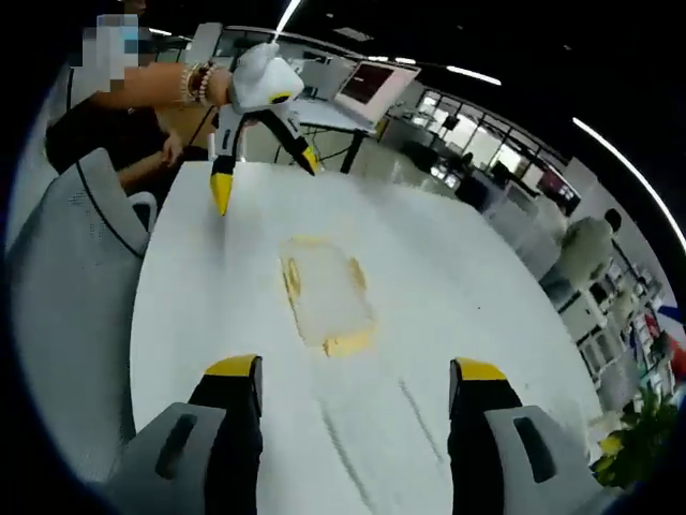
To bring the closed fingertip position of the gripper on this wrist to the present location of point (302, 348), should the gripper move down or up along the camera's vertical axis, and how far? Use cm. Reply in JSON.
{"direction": "down", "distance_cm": 4.5}

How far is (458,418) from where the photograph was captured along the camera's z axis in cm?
6.9

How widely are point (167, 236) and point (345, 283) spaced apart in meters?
0.292

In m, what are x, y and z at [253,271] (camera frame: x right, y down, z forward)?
(-0.134, 0.015, 0.289)

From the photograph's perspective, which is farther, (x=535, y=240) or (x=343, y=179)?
(x=535, y=240)

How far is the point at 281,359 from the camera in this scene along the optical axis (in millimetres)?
223

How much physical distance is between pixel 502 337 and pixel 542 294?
1.862ft

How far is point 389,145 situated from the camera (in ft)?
15.117

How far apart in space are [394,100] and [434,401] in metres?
0.720

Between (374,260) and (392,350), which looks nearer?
(392,350)

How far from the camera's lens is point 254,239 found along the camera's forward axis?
33.0 centimetres

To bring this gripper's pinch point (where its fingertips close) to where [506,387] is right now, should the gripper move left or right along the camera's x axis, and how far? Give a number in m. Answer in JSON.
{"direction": "right", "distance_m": 0.054}

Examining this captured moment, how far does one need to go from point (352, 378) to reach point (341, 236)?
10.11 inches

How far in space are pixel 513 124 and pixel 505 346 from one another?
205.74 inches

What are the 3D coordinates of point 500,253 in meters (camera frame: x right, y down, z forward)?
(0.572, -0.027, 0.740)

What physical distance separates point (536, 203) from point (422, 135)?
138.81 inches

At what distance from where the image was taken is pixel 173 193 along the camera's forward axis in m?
0.323

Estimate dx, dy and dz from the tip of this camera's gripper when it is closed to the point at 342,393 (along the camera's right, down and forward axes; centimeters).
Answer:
(-2.1, 9.2, 9.3)

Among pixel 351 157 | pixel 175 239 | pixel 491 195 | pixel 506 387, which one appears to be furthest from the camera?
pixel 491 195

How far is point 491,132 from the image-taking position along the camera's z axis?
366.1 cm

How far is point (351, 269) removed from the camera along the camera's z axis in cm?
36.3

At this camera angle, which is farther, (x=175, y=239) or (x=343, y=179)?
(x=343, y=179)

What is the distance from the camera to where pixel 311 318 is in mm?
276

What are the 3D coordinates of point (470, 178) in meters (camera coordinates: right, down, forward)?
(2.308, -1.599, 3.782)

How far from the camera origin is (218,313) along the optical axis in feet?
0.744

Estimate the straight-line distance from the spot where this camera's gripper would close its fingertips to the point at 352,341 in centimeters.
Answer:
15.4

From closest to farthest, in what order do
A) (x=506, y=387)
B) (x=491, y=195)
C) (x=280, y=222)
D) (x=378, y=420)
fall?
(x=506, y=387) < (x=378, y=420) < (x=280, y=222) < (x=491, y=195)
